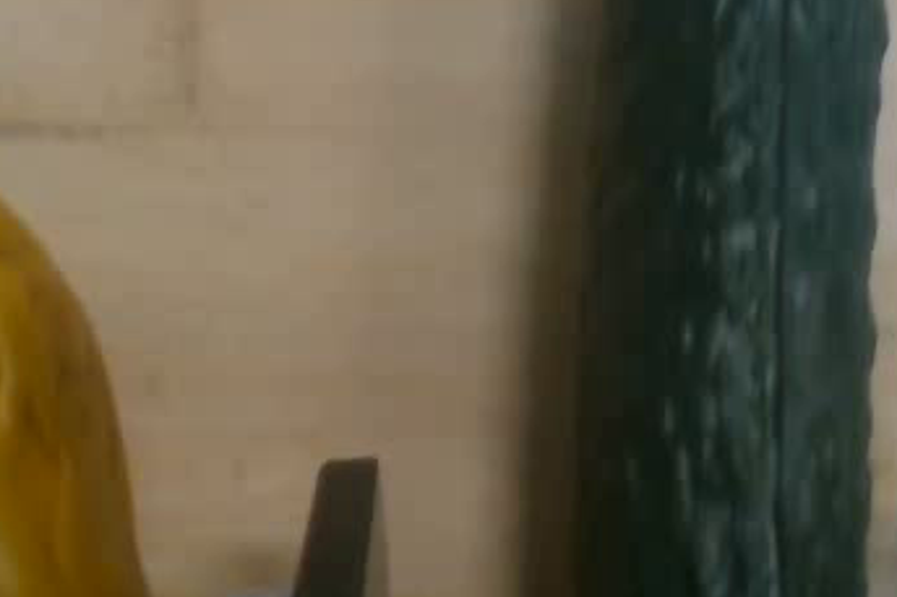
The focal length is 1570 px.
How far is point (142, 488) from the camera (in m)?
0.226
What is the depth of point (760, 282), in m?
0.197
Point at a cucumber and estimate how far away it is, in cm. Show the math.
Position in the image: (728, 327)
Endpoints: (596, 172), (872, 184)
Span in the image = √((872 − 596)² + (184 − 172)²) = 276 px
Actual span ≈ 3.6 cm
Depth = focal length × actual span ÷ span in the image = 1570 × 3.6 ÷ 276 = 20.5 cm
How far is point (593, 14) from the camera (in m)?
0.255
